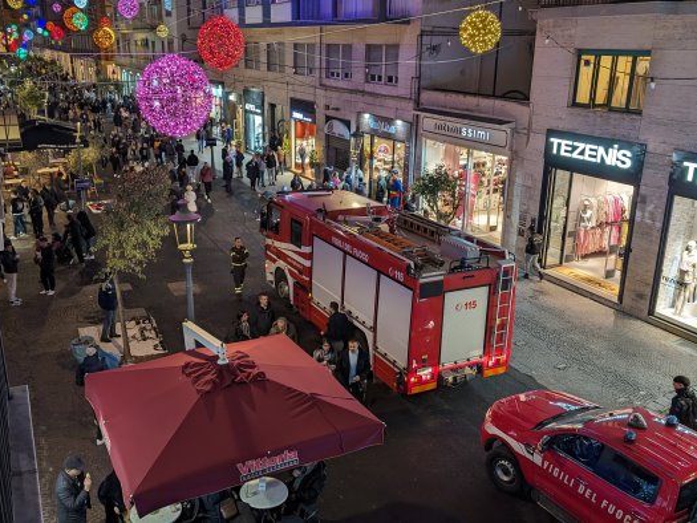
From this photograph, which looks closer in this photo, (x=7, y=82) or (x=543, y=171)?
(x=543, y=171)

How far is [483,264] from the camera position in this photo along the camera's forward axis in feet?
44.3

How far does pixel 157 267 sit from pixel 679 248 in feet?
47.8

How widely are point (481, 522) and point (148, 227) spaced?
882 centimetres

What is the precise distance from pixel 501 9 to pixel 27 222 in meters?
18.6

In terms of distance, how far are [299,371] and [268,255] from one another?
1003 centimetres

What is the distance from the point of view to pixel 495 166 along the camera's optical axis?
23301mm

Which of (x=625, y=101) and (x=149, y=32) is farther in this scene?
(x=149, y=32)

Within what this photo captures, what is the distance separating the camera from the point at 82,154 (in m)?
28.2

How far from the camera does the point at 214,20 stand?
66.8ft

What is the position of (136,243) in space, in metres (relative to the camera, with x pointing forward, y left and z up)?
(14.64, 4.49, 0.38)

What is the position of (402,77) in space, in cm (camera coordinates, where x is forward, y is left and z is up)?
(2707, -209, 708)

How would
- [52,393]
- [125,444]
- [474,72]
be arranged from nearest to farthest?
[125,444]
[52,393]
[474,72]

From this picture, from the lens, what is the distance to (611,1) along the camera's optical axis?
17627 mm

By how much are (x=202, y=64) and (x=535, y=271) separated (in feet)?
107

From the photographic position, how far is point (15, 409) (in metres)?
4.44

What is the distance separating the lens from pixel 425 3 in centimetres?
2560

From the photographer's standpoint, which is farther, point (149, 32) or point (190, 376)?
point (149, 32)

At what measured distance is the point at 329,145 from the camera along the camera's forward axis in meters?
33.2

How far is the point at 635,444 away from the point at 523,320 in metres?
8.68

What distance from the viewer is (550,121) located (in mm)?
19940

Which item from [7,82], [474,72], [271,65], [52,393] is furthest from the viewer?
[7,82]

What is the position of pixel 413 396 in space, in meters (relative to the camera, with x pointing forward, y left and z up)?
(13.86, -1.28, -2.66)
